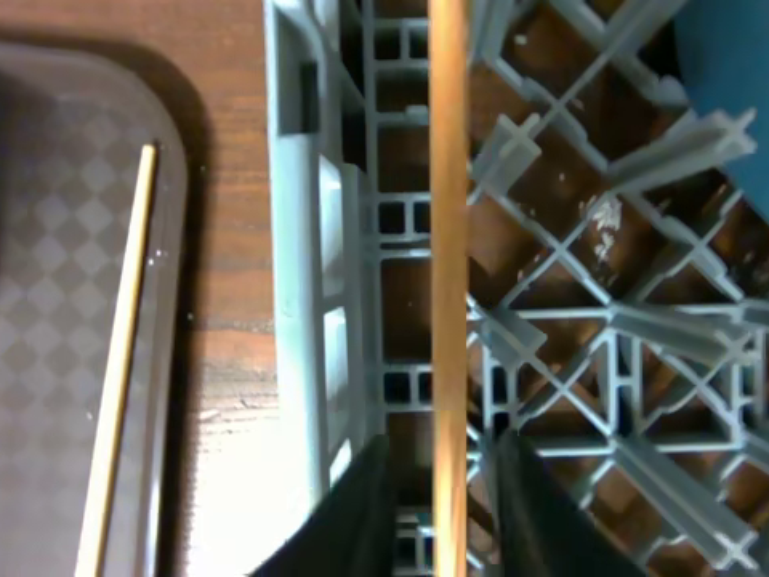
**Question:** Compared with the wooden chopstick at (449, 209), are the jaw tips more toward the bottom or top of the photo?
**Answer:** The jaw tips are nearer the bottom of the photo than the wooden chopstick at (449, 209).

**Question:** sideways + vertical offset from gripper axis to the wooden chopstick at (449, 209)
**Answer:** It's 0.1 inches right and 1.9 inches up.

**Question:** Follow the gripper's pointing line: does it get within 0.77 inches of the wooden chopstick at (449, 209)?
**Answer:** no

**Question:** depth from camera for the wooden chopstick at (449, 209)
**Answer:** Maybe 3.4 inches.

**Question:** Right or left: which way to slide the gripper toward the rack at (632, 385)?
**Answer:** I'd say right.

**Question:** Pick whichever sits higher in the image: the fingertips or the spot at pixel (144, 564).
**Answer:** In the image, the fingertips appear higher than the spot at pixel (144, 564).

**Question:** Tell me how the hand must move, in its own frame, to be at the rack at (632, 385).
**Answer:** You'd move 3.1 inches right, 2.0 inches down and 4.0 inches forward.

